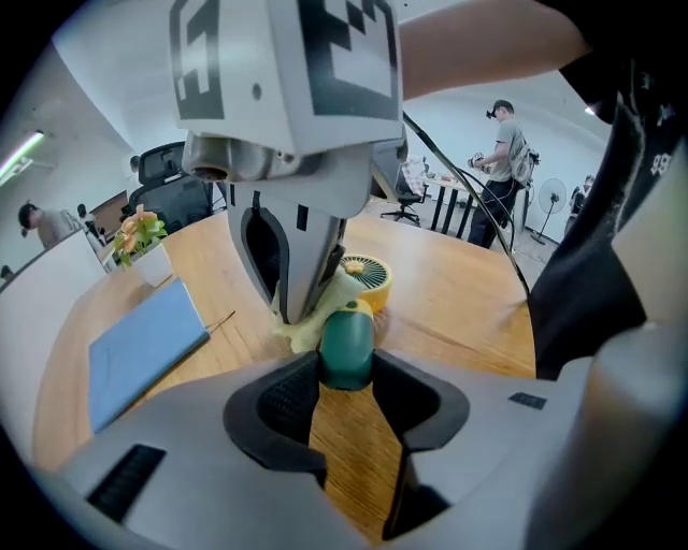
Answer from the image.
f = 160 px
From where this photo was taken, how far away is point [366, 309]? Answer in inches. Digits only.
4.1

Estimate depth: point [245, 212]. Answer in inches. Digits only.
4.2

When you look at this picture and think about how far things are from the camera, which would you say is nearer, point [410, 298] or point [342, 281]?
point [342, 281]

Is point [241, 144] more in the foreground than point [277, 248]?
Yes

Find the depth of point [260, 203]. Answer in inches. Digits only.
3.9

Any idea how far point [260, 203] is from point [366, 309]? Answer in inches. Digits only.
4.0

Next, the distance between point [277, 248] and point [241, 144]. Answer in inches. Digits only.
3.3

